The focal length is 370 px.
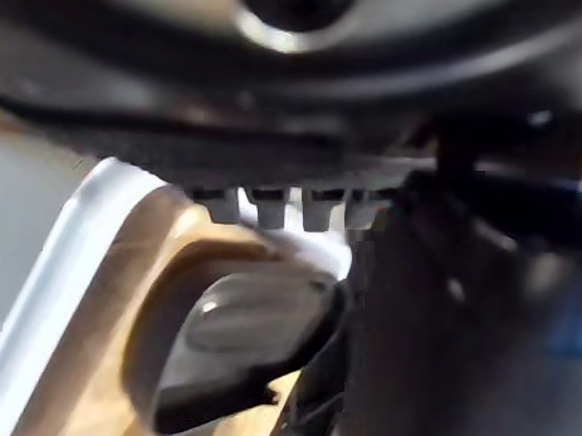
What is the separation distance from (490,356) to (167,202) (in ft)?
0.917

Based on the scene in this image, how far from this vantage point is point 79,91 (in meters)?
0.055

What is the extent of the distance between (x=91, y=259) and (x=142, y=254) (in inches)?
1.33

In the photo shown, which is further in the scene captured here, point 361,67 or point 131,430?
point 131,430

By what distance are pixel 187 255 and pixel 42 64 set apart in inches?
10.04

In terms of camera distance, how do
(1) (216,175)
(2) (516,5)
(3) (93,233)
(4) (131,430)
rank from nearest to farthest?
(2) (516,5)
(1) (216,175)
(3) (93,233)
(4) (131,430)

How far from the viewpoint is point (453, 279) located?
0.047 metres

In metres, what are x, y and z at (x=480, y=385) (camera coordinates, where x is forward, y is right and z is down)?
(0.043, 0.023, 0.020)

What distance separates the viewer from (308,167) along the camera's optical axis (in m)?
0.072

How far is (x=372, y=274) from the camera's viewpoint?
0.063m

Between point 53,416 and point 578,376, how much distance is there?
1.107 feet

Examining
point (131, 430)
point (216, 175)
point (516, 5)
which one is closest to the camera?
point (516, 5)

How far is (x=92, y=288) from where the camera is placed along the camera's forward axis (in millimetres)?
267

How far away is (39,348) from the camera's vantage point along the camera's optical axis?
10.10 inches

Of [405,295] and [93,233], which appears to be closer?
[405,295]

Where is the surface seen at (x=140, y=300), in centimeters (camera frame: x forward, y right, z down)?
(27.7, -11.2, 6.2)

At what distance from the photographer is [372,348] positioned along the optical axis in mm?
59

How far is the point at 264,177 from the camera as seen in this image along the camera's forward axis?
8.1cm

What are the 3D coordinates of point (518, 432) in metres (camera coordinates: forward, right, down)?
(0.043, 0.028, 0.026)

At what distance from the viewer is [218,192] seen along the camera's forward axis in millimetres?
112

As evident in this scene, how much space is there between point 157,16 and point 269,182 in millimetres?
41

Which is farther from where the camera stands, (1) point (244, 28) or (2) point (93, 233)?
(2) point (93, 233)
